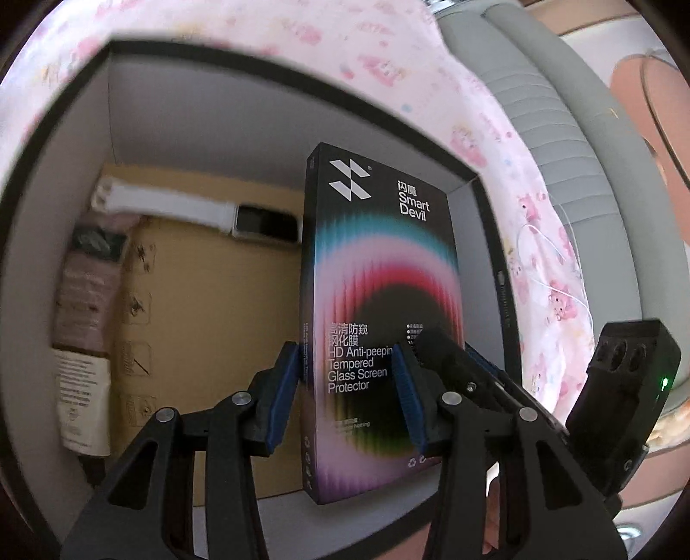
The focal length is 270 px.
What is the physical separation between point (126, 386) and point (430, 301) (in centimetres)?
15.2

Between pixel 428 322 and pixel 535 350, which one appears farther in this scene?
pixel 535 350

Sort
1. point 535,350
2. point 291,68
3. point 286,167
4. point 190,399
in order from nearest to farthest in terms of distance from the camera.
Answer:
point 291,68 → point 190,399 → point 286,167 → point 535,350

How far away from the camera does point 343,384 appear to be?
0.338 feet

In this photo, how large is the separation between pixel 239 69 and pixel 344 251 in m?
0.09

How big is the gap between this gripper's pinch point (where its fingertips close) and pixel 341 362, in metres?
0.03

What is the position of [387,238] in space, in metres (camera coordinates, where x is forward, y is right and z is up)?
(0.123, 0.021, 0.021)

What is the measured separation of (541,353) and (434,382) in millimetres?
292

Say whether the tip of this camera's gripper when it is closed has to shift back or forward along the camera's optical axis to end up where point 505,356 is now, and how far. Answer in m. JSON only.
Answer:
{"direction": "forward", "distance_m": 0.026}

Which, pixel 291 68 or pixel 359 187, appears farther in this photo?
pixel 359 187

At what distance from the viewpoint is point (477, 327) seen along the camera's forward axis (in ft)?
0.58

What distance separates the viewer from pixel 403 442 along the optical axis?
0.11 m

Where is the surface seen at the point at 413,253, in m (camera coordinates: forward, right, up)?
(0.129, 0.035, 0.015)

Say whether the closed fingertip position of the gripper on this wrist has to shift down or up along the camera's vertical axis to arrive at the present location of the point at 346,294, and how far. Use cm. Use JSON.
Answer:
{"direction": "up", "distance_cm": 3.0}

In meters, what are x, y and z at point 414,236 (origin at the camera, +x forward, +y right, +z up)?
(0.131, 0.037, 0.023)

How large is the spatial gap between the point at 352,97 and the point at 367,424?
13.9 centimetres

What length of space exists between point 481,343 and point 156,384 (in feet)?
0.67

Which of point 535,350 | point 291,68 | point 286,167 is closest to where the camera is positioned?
point 291,68

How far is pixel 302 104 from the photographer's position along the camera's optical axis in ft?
0.29

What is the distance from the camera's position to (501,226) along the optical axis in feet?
0.91

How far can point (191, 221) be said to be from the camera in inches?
4.40

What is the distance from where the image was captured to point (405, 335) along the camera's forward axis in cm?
12.0

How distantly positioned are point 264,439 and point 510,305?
171mm

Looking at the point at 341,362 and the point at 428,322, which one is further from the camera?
the point at 428,322

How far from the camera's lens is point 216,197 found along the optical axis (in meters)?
0.12

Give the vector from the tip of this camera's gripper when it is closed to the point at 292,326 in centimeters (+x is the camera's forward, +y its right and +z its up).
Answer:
(0.4, -2.6, 1.2)

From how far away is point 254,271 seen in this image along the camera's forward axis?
12.8cm
